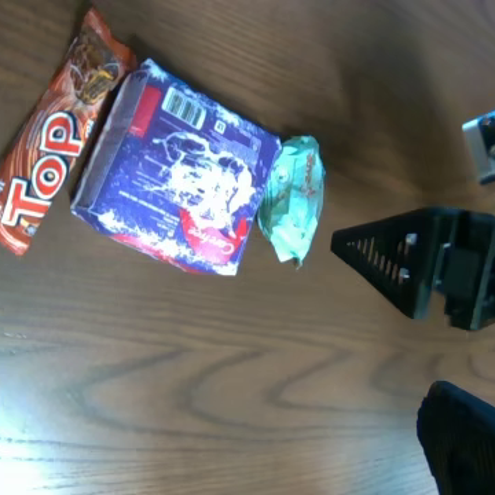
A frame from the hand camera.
Q: To push the purple snack pack toward the teal wrapper, should I put my hand on the right or left side of the purple snack pack, as seen from the camera?
A: Left
Q: If I put my fingers on the right side of the teal wrapper, from the camera's view, are they between the teal wrapper and the purple snack pack?
A: No
Q: Is a left pan the correct fix for the red snack packet near <7, 208> being off-centre?
A: Yes
